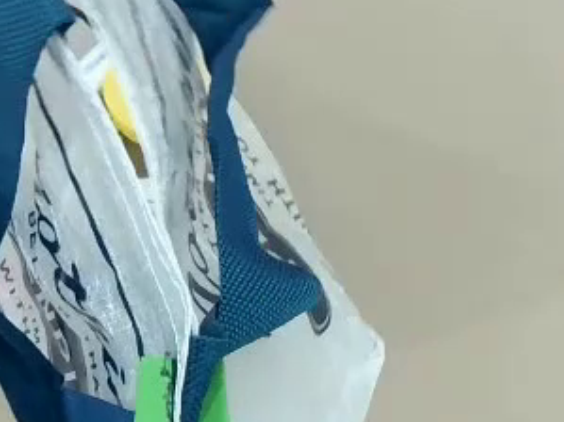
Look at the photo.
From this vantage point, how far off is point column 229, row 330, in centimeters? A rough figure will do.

13 centimeters

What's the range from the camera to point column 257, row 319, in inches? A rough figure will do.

6 inches

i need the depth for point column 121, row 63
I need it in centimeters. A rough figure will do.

12 centimeters

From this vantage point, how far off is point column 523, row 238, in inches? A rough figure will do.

21 inches

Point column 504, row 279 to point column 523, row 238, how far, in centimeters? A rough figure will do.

4 centimeters

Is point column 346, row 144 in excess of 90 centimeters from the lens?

no

